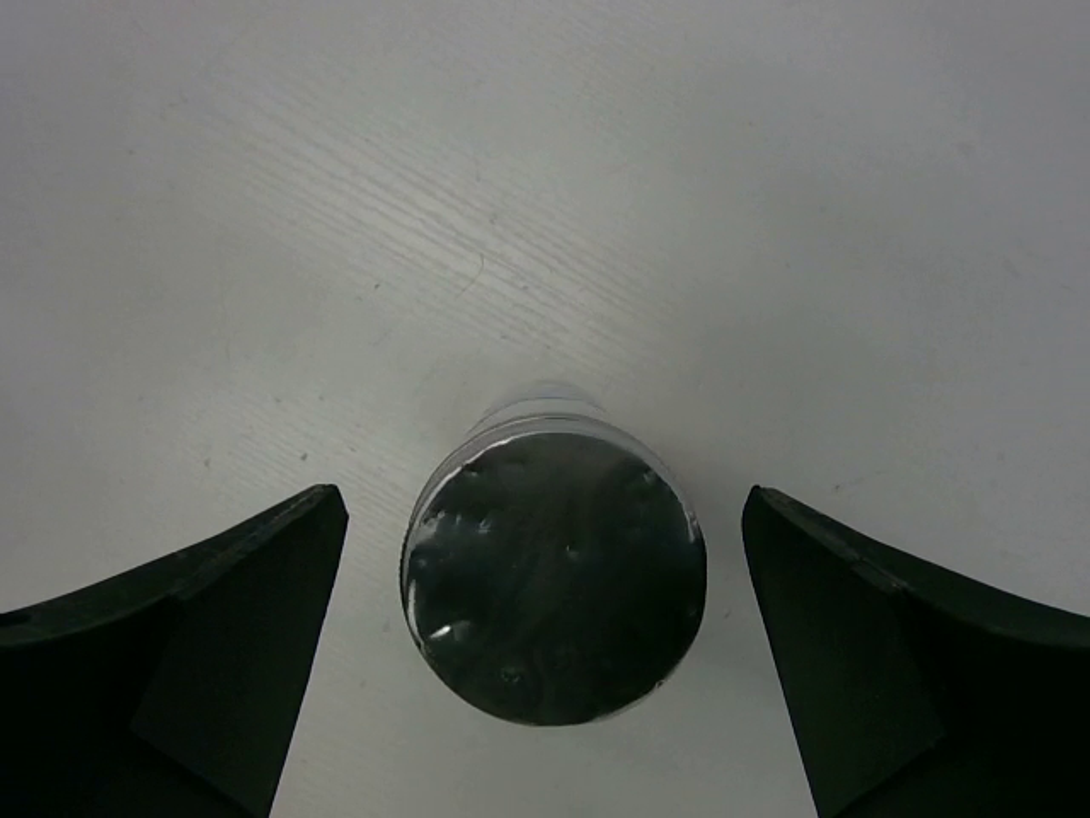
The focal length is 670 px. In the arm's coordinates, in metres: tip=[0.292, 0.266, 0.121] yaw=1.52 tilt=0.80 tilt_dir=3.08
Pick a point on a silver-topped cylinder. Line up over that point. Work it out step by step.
Silver-topped cylinder: at (556, 578)
Where the gripper would land: (539, 500)
Error right in the image ≈ 0.003 m
Error up in the image ≈ -0.008 m
Image right, in the arm's axes = (cos(yaw), sin(yaw)) = (cos(1.52), sin(1.52)) = (0.051, 0.999)
Image up, in the arm's axes = (-sin(yaw), cos(yaw)) = (-0.999, 0.051)
Move = error right * image right + error up * image up = 0.003 * (0.051, 0.999) + (-0.008) * (-0.999, 0.051) = (0.008, 0.003) m
Target = tip + move = (0.292, 0.266) + (0.008, 0.003) = (0.300, 0.269) m
Distance to move = sqrt(0.008^2 + 0.003^2) = 0.009 m
Lined up before the move (within 0.02 m)? 0.009 < 0.02, so yes
